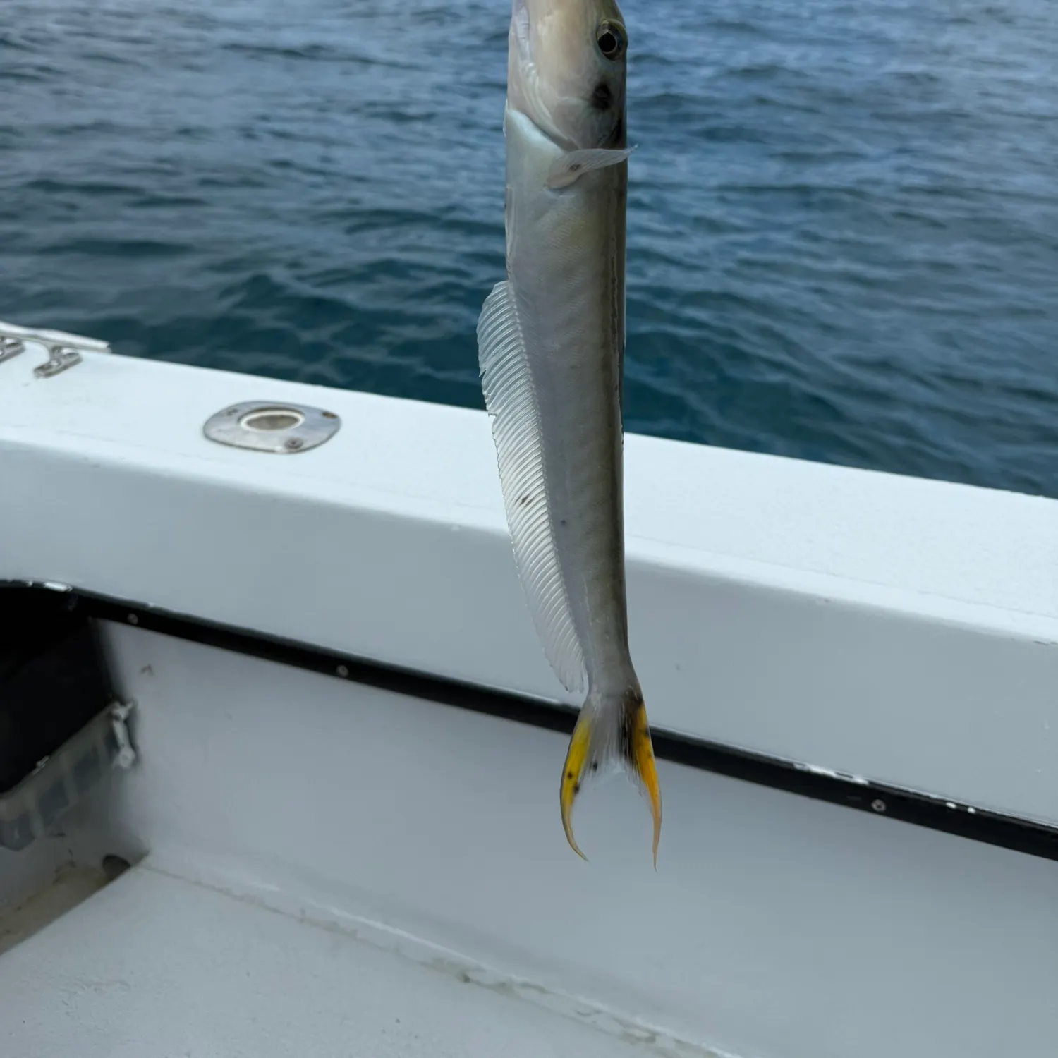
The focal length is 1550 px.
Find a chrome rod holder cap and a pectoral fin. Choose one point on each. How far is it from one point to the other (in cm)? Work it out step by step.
Chrome rod holder cap: at (272, 427), depth: about 116.1 cm
Pectoral fin: at (582, 165), depth: about 58.6 cm
Offset in the image plane: about 22.1 cm
Depth offset = 116.1 - 58.6 = 57.5 cm
Distance = sqrt(offset in the image plane^2 + depth offset^2) = sqrt(22.1^2 + 57.5^2) = 61.6 cm
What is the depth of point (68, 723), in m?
1.171
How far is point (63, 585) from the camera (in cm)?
112.6
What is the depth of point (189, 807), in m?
1.282
